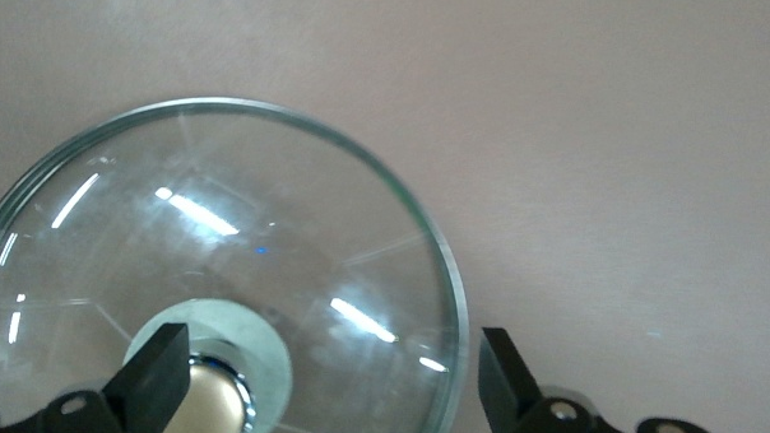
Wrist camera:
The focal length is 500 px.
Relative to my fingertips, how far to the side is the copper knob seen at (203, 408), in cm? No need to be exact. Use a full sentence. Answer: Taken left-right from the claw, the copper knob seen at (203, 408) is located 5 centimetres to the left.
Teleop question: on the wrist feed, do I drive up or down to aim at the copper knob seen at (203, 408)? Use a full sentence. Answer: In my own camera frame, to point at the copper knob seen at (203, 408) I have to go down.
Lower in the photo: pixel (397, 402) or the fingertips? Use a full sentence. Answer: Pixel (397, 402) is lower in the photo.
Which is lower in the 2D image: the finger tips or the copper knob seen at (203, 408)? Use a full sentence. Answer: The copper knob seen at (203, 408) is lower in the 2D image.
